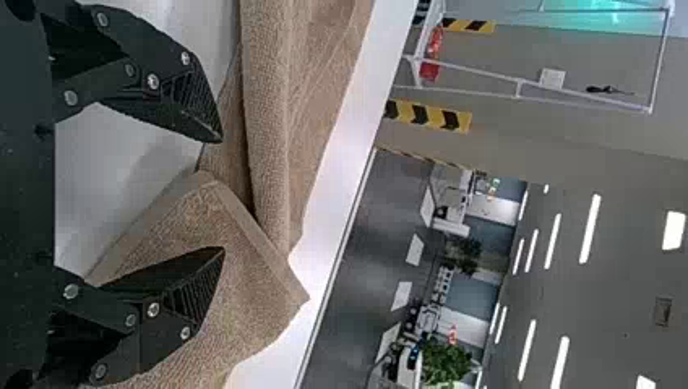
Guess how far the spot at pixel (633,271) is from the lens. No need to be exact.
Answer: 3.8 metres
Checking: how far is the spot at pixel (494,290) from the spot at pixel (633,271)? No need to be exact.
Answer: 9.6 metres
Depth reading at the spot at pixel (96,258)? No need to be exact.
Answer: 0.2 metres
